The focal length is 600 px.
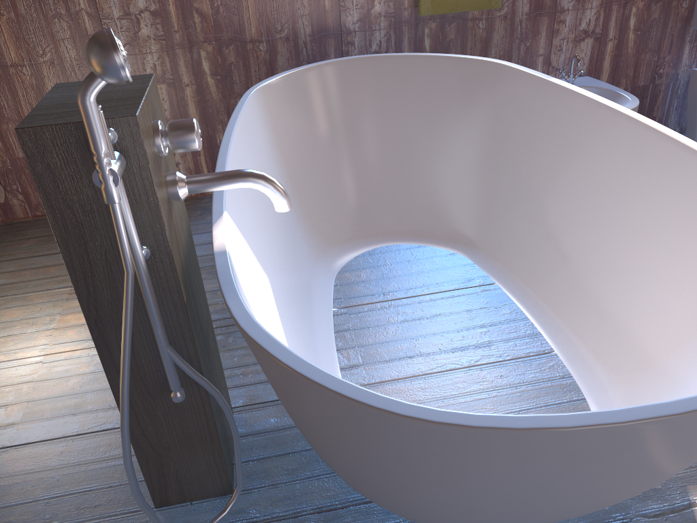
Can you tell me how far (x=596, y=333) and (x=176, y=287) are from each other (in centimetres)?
122

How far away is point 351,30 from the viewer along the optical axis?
2.68 meters

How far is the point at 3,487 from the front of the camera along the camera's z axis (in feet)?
5.05

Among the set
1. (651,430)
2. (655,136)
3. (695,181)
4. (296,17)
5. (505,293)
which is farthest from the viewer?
(296,17)

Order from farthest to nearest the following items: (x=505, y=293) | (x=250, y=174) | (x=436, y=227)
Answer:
(x=436, y=227), (x=505, y=293), (x=250, y=174)

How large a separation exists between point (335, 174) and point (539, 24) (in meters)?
1.26

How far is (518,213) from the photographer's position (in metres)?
2.16

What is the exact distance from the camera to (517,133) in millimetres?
2156

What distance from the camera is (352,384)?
0.85 metres

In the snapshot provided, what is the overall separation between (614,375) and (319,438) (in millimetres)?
968

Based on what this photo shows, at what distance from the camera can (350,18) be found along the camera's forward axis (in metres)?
2.65

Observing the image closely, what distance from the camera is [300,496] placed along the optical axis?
1.46 meters

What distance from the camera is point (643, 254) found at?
161cm

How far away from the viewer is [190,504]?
4.79 ft

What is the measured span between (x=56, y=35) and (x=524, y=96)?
6.24 ft

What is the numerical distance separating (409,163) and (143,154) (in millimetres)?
1599

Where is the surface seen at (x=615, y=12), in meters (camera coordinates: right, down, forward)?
(1.25, -1.16, 2.82)

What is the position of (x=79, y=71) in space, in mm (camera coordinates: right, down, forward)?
(-1150, -812, 2585)

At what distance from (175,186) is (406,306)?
3.64 ft

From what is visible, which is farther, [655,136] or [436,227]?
[436,227]

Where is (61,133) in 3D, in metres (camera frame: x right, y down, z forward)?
(-0.46, -0.21, 0.97)

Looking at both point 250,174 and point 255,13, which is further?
point 255,13

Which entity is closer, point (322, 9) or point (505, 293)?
point (505, 293)
